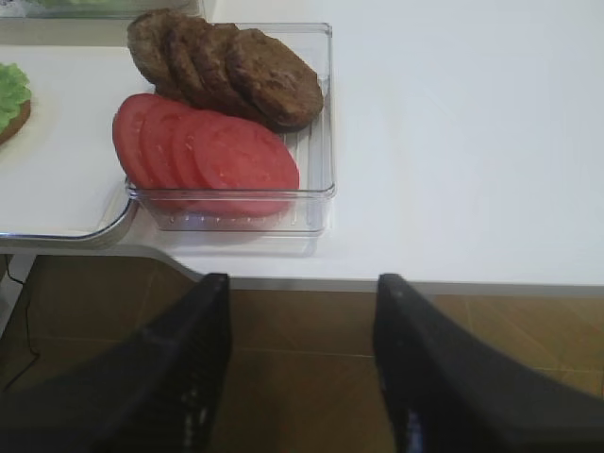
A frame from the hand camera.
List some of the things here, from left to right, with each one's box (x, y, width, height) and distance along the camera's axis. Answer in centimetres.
1. brown round patty: [0, 101, 31, 44], 37.8 cm
2. white tray: [0, 45, 150, 195], 35.5 cm
3. green lettuce: [0, 63, 31, 70], 38.7 cm
4. red tomato slice: [112, 93, 49, 96], 29.7 cm
5. clear plastic container: [127, 24, 209, 212], 33.7 cm
6. brown meat patty: [127, 8, 59, 92], 33.2 cm
7. red tomato slice: [140, 100, 53, 89], 31.5 cm
8. brown meat patty: [164, 18, 48, 91], 34.4 cm
9. red tomato slice: [171, 110, 53, 79], 30.2 cm
10. red tomato slice: [190, 116, 109, 101], 31.9 cm
11. brown meat patty: [192, 24, 77, 101], 34.1 cm
12. brown round patty: [226, 29, 98, 99], 36.2 cm

